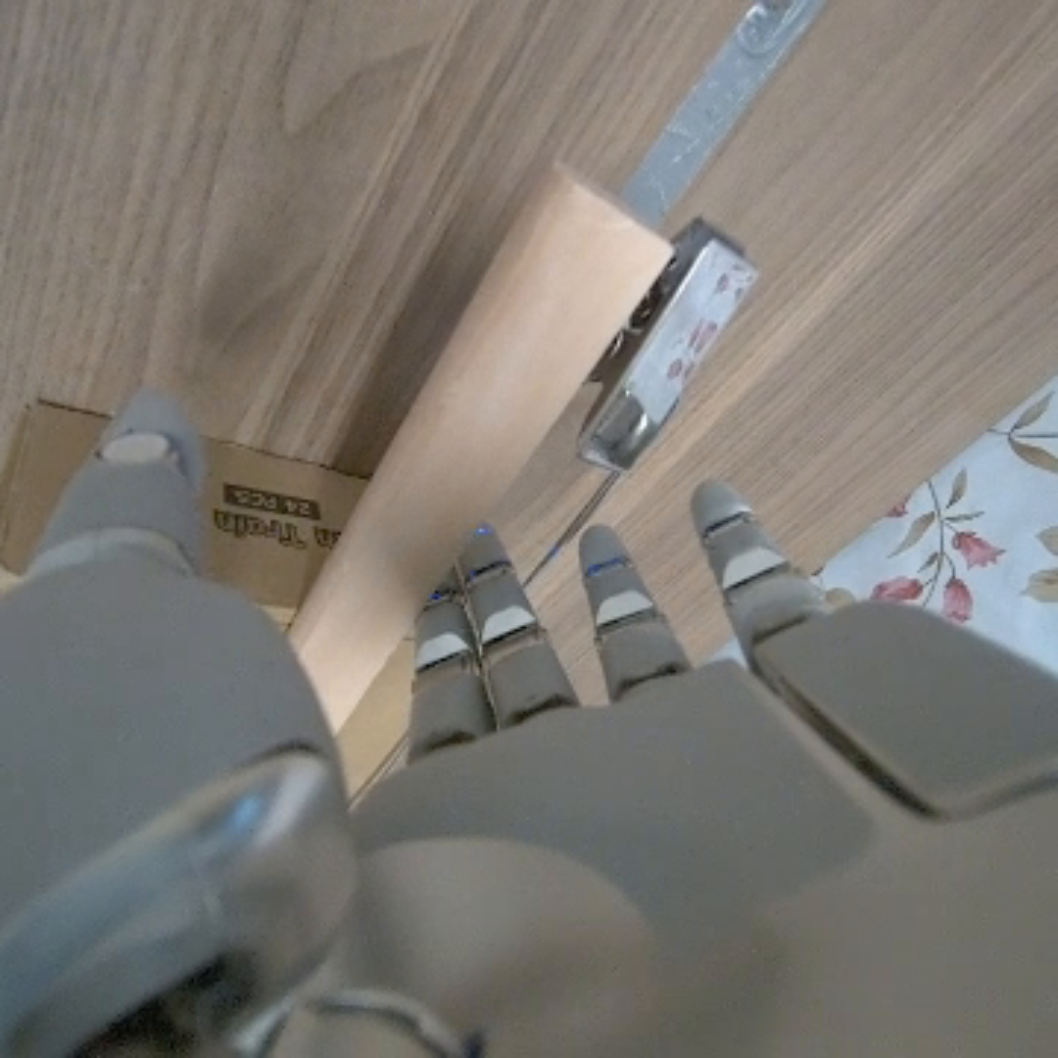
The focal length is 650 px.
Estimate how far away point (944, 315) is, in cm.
27.9
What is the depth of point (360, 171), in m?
0.177
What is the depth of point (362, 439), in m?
0.239
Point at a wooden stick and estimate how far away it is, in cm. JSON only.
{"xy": [577, 263], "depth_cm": 12.4}
